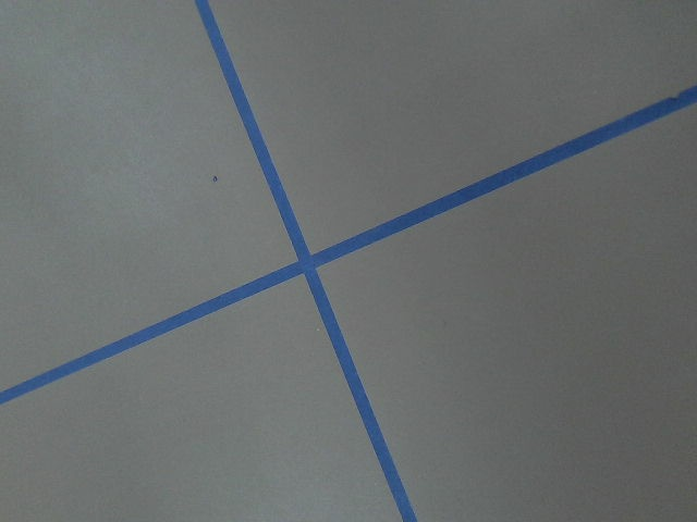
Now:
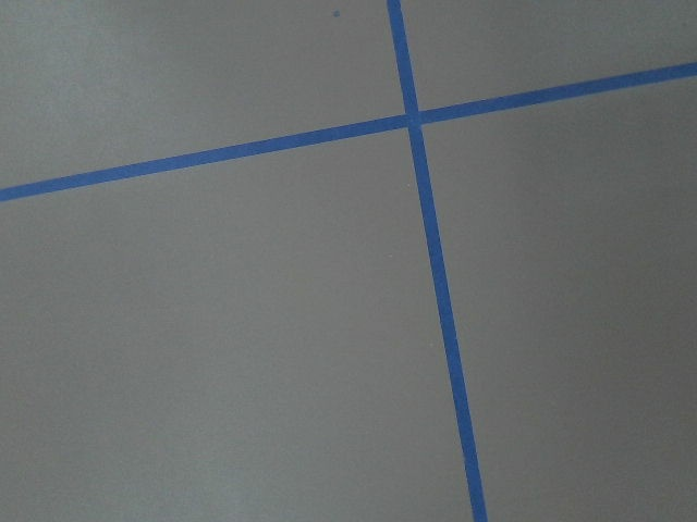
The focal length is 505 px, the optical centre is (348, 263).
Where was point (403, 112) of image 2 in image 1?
[296, 259]
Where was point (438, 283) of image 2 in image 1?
[367, 419]
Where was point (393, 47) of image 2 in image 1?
[273, 199]
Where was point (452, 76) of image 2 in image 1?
[333, 214]
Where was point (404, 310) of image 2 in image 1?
[341, 451]
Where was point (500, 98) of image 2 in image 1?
[383, 225]
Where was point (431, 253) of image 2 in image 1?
[354, 391]
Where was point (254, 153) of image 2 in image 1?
[174, 326]
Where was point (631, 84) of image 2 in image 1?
[513, 179]
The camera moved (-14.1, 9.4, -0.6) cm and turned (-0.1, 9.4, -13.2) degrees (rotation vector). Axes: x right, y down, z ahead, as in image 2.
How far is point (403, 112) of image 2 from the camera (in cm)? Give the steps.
In image 1: (296, 259)
Lens distortion: small
Without the rotation = (296, 259) rotated by (0.1, -9.4, 13.2) degrees = (213, 236)
Parallax in x = 213 - 403 = -190 px
Pixels from centre = 213 - 348 = -135 px
Depth = (focal length · move right - pixels from centre · move ahead) / parallax = (505 · (-14.1) - (-135) · (-0.6)) / (-190) = (-7120.5 - 81) / (-190) = -7201.5 / (-190) = 37.9 cm
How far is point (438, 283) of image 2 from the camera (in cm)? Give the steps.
In image 1: (367, 419)
Lens distortion: small
Without the rotation = (367, 419) rotated by (0.1, -9.4, 13.2) degrees = (248, 411)
Parallax in x = 248 - 438 = -190 px
Pixels from centre = 248 - 348 = -100 px
Depth = (focal length · move right - pixels from centre · move ahead) / parallax = (505 · (-14.1) - (-100) · (-0.6)) / (-190) = (-7120.5 - 60) / (-190) = -7180.5 / (-190) = 37.8 cm
